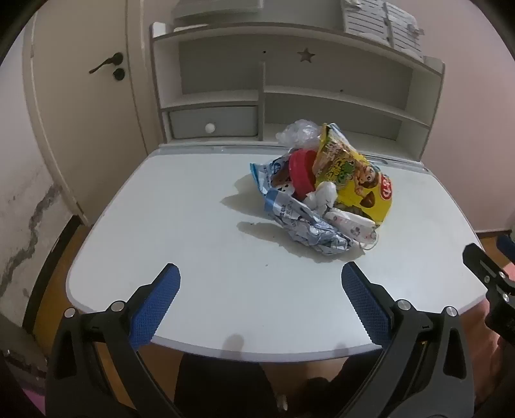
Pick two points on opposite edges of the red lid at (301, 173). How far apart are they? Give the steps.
True size ≈ 3.5 cm
Opposite edges: (288, 173), (313, 174)
Size in pixels = √((313 - 288)² + (174 - 173)²) = 25 px
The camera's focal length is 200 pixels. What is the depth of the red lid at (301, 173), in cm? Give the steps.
Distance from the camera = focal length · true size / size in pixels = 200 · 3.5 / 25 = 28.0 cm
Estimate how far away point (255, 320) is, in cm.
17.9
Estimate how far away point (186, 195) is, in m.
0.318
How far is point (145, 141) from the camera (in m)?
0.653
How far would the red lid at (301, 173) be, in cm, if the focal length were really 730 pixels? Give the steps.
Distance from the camera = focal length · true size / size in pixels = 730 · 3.5 / 25 = 102.2 cm
